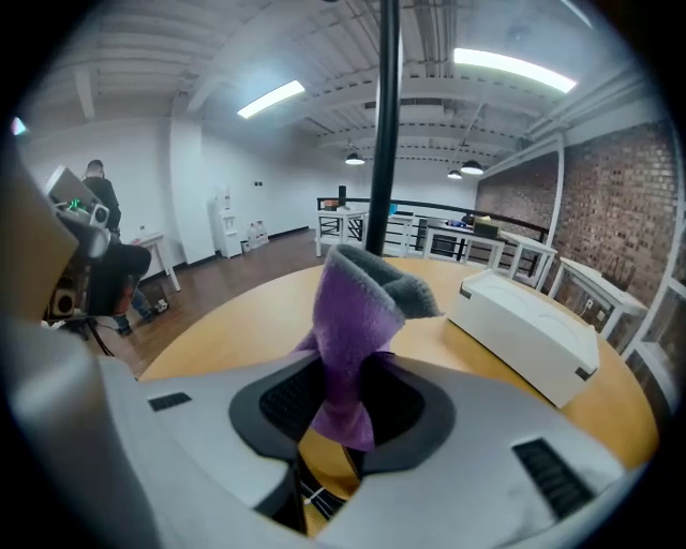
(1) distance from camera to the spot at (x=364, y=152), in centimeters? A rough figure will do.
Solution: 486
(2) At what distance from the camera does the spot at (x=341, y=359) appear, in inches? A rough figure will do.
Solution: 3
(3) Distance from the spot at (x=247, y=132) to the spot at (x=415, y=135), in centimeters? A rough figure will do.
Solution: 373
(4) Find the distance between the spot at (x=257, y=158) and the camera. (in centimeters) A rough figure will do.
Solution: 289
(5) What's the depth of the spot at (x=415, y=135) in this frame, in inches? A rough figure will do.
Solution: 116
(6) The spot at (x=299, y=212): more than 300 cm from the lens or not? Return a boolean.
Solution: true
